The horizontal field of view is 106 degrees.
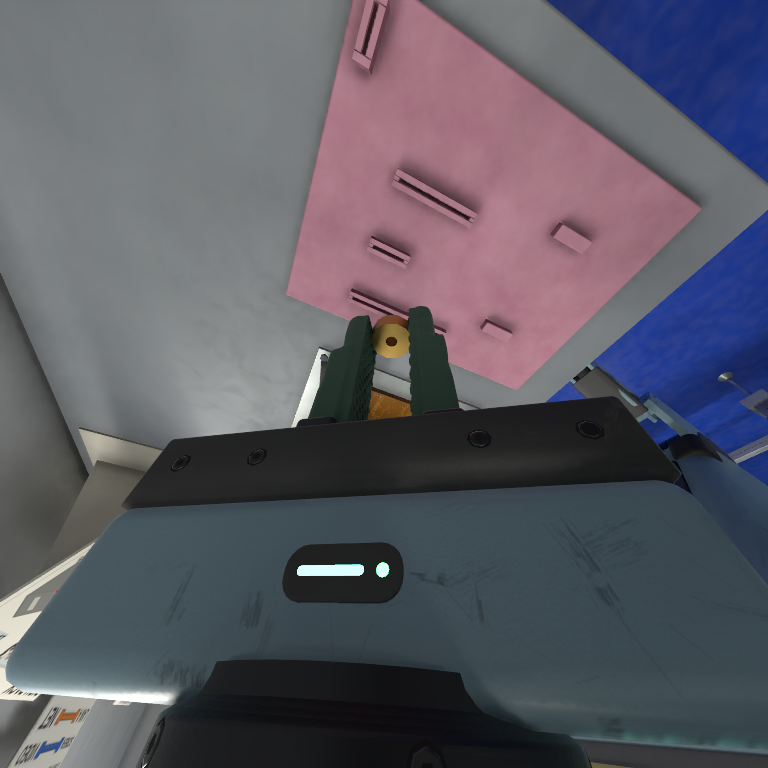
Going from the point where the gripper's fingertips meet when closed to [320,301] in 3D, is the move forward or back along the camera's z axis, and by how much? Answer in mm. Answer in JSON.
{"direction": "forward", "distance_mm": 122}

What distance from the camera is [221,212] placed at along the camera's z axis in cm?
23.2

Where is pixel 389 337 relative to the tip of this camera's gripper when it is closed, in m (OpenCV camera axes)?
(-0.001, 0.005, -0.001)

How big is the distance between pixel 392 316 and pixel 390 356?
2.0 cm

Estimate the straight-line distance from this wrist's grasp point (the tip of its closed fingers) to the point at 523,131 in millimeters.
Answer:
166

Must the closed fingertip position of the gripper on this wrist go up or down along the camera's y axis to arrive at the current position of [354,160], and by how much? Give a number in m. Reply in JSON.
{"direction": "up", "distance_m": 0.128}

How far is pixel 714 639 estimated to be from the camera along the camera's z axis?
0.104 ft

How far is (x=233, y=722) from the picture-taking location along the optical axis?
0.03m

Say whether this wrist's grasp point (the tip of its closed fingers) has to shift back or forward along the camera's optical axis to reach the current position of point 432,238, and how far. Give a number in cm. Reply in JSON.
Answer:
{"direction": "forward", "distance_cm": 8.2}

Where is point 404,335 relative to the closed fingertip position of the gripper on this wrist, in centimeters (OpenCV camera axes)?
(0.6, 0.6, -1.2)

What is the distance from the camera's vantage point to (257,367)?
1.098 feet

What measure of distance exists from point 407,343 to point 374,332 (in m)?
0.02

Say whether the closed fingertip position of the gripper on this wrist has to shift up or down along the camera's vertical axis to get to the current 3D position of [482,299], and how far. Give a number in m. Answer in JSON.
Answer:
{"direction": "up", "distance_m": 0.048}

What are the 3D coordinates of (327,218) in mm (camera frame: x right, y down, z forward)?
(-45, -130, 226)

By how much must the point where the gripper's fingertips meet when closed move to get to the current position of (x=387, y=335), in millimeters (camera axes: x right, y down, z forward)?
(-3, 6, -11)

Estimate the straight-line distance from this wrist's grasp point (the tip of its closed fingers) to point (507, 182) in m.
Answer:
0.15

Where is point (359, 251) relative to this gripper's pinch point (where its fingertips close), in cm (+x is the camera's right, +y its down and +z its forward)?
(-2.5, -8.2, 9.1)

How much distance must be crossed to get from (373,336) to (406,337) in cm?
1.6

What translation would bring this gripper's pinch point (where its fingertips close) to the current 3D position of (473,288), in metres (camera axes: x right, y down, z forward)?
(0.076, -0.056, 0.106)

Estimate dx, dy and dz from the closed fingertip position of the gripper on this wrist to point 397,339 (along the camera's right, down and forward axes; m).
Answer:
(0.002, 0.007, -0.010)
